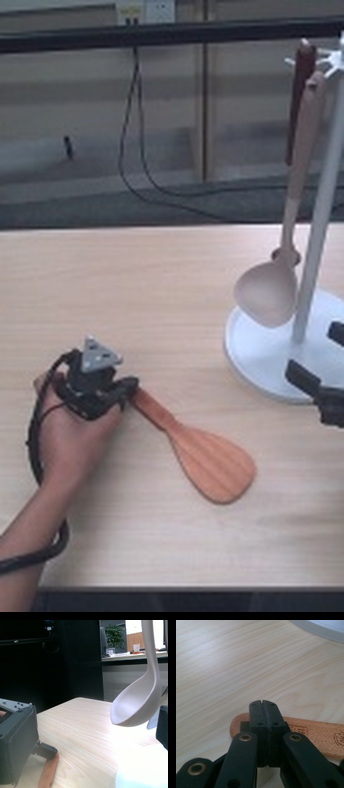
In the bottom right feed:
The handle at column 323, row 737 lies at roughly 9.4 cm from the camera.
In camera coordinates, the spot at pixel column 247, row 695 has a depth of 13.3 cm.
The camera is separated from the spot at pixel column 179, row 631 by 17.3 cm.
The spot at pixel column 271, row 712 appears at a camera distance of 8.8 cm.
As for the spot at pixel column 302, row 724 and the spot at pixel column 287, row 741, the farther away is the spot at pixel column 302, row 724.
